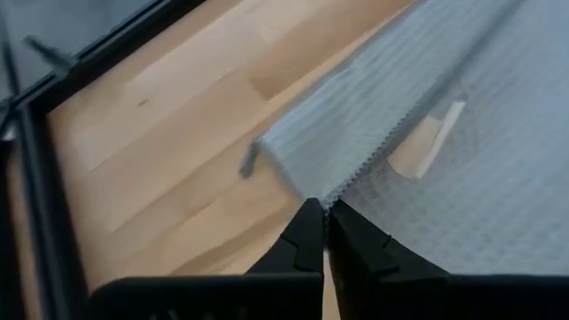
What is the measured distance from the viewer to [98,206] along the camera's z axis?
0.261 meters

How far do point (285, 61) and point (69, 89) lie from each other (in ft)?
0.736

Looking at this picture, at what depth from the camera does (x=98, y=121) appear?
295 millimetres

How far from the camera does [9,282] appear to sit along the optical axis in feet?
0.806

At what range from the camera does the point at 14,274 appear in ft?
0.822

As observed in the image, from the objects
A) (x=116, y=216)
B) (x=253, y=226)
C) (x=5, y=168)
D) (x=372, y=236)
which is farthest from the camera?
(x=5, y=168)

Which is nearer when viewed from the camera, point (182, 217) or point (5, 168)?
point (182, 217)

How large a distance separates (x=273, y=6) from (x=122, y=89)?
0.545ft

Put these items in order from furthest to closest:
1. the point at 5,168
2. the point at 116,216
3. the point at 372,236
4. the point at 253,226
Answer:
the point at 5,168, the point at 116,216, the point at 253,226, the point at 372,236

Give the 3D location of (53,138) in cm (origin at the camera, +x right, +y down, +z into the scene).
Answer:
(-22.6, -2.1, 30.3)

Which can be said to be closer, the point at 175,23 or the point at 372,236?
the point at 372,236

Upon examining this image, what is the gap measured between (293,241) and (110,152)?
0.858 ft

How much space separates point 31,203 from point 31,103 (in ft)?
0.350

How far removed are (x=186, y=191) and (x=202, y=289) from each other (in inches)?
8.66

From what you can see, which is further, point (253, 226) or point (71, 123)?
point (71, 123)

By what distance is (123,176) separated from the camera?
265mm

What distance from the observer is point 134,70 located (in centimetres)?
30.5

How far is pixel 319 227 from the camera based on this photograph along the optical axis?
0.080 m

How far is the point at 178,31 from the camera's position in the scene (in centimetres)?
30.7

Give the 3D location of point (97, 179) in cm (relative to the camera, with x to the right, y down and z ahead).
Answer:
(-16.5, 1.8, 27.1)

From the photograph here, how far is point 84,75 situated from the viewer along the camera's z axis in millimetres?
307

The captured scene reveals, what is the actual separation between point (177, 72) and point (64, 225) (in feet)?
0.535

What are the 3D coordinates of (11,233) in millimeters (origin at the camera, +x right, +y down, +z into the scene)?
(-235, 63, 267)
